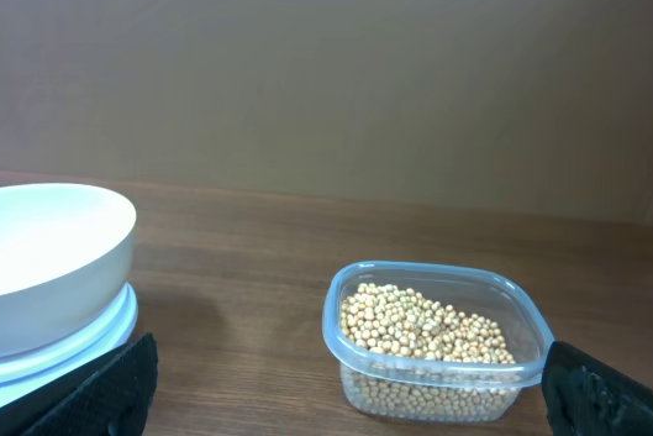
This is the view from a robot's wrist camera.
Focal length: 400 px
Q: In the frame, are the jaws right or left of the bowl at x=47, y=232?
A: right
Q: Is your hand currently to the left of the container at x=463, y=393? Return a boolean.
A: true
Q: Direction in the image for moving the container at x=463, y=393 to the bowl at x=47, y=232? Answer up or down.
A: up
